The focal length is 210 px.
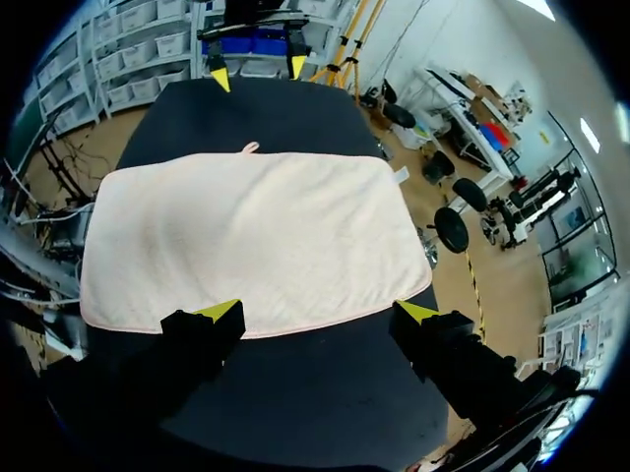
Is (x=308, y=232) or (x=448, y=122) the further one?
(x=448, y=122)

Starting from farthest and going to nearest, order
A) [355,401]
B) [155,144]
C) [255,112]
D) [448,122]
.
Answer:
[448,122] > [255,112] > [155,144] > [355,401]

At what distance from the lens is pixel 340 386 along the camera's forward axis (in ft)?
0.838

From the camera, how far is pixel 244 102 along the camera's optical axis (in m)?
0.468

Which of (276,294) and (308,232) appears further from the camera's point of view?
(308,232)

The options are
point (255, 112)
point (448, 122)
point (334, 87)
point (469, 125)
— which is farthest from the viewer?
point (448, 122)

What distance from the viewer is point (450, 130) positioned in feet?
7.040

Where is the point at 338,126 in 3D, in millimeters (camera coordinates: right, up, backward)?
(50, 297, -517)

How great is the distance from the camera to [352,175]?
17.40 inches

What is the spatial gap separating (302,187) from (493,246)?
235.5 cm

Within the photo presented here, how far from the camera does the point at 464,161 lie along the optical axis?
2156 mm

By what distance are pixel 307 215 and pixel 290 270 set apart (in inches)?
4.22

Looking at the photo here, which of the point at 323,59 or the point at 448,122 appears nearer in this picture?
the point at 323,59

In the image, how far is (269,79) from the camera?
0.557m

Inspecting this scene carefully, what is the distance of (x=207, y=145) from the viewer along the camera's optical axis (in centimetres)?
37.7

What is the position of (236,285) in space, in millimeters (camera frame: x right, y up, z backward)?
(-124, -77, -284)

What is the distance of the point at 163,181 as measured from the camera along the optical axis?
0.317m

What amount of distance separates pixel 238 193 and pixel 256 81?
1.577 ft

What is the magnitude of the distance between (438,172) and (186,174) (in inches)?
71.67

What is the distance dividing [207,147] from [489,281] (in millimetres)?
2250

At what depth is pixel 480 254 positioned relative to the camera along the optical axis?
1.561 meters

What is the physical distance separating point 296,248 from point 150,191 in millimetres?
318

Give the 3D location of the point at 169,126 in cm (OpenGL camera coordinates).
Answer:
(-38.2, 27.4, -37.1)
